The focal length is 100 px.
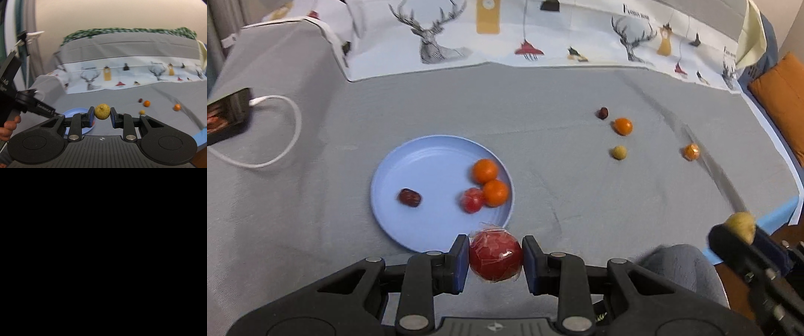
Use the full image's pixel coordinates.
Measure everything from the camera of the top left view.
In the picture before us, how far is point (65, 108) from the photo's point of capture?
580 mm

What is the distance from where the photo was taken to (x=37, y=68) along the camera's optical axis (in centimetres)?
95.8

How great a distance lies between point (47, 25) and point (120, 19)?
0.870 meters

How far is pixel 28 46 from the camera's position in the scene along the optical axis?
2.274 ft

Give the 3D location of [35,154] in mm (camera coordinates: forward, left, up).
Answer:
(34, 37, -38)

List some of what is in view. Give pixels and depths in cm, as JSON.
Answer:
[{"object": "rough yellow-green round fruit", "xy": [102, 111], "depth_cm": 12.3}]

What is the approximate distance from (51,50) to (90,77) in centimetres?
65.9

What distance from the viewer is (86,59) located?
83.0 cm

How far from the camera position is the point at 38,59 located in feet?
3.231

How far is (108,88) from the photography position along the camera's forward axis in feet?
2.508

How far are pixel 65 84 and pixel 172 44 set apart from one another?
3.524 ft

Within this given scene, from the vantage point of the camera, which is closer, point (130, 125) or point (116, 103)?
point (130, 125)

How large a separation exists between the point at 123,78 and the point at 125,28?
53.2 centimetres

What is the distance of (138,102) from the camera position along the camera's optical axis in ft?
1.872

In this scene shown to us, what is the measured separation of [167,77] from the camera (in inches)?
30.01

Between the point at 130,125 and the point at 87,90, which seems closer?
the point at 130,125

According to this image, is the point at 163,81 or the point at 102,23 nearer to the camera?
the point at 163,81

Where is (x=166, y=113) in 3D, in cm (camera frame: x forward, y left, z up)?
(42.8, -34.6, -14.5)
